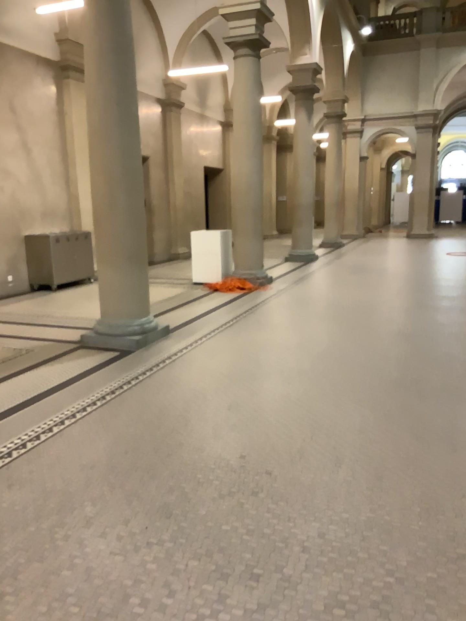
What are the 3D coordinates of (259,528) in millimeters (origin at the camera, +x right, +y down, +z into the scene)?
(129, 1051, 2432)

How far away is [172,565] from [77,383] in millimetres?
2547

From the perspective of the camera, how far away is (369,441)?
329 centimetres

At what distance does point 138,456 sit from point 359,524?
138 cm

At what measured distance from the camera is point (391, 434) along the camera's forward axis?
338 cm

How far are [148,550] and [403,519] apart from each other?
3.93 ft

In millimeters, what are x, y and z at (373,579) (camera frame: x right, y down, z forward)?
(568, 1107, 2088)

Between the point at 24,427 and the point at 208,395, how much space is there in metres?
1.38

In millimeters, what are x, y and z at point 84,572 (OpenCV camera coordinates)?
(-610, 1116, 2162)

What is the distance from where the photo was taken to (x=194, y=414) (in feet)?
12.5

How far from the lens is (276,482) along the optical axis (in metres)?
2.83

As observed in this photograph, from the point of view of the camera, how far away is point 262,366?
4.86 meters

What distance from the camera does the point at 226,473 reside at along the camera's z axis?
2947 millimetres

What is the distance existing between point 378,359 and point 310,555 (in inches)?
115

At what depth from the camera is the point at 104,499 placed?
106 inches

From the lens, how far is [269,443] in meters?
3.30

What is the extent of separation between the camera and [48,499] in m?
2.71
